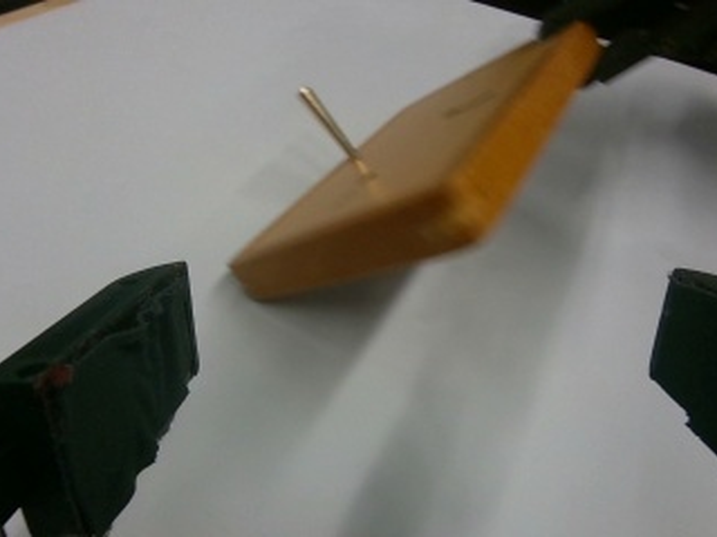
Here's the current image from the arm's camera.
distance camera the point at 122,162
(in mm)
around 268 millimeters
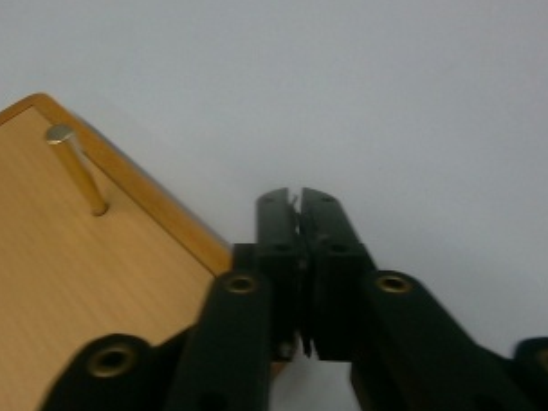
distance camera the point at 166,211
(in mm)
around 145 millimeters
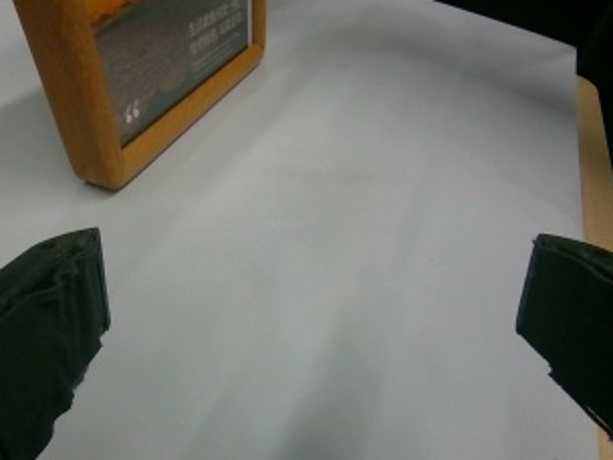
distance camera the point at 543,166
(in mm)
around 290 millimeters
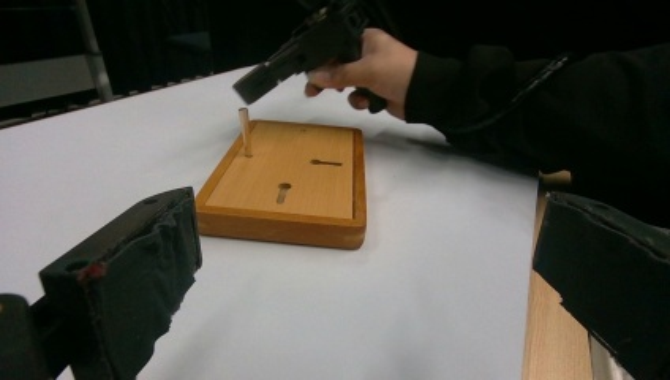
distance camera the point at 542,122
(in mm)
around 307 millimeters
